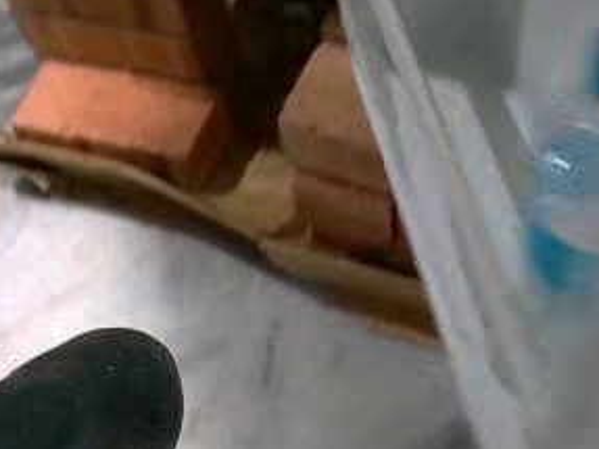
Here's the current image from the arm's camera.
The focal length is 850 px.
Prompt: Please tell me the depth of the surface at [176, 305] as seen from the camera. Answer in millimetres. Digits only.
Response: 846

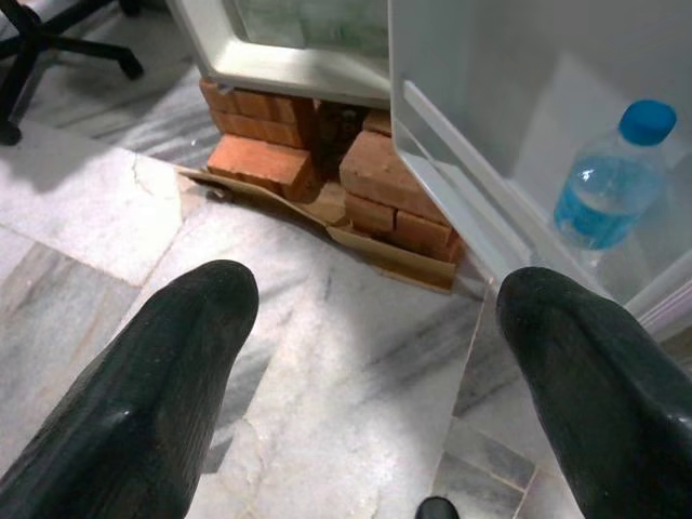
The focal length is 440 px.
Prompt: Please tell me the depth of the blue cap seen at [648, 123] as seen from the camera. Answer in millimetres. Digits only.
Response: 290

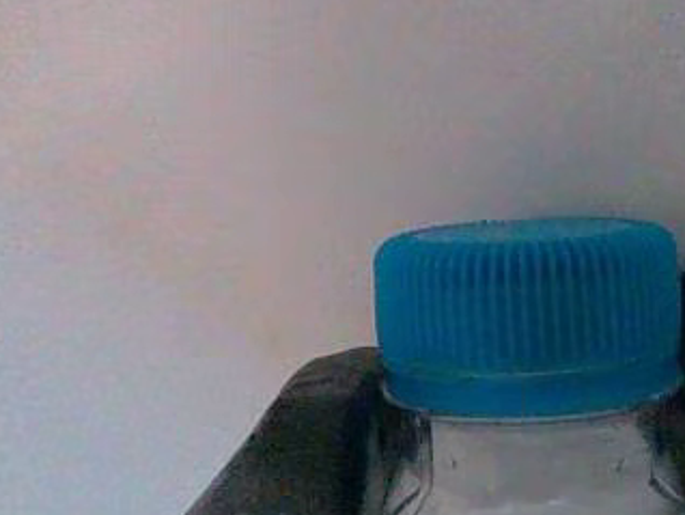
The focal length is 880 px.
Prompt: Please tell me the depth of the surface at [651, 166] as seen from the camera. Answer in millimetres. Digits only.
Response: 93

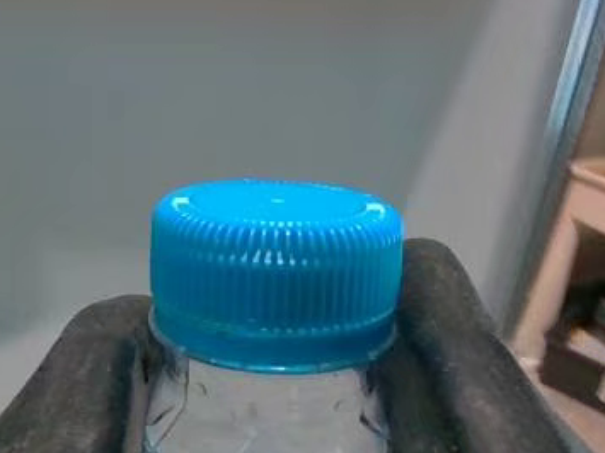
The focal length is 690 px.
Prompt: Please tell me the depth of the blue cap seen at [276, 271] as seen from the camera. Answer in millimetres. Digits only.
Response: 69

